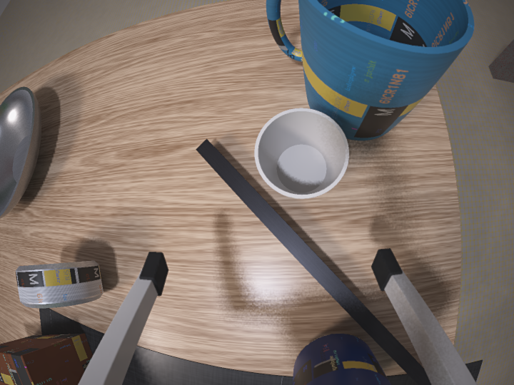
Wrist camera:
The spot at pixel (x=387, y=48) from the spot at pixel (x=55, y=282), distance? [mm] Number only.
253
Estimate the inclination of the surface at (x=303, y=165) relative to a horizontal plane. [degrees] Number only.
0
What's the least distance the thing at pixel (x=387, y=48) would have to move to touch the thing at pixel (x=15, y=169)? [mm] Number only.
270
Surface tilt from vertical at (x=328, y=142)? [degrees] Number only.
11
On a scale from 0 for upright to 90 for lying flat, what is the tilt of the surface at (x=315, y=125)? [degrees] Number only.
9
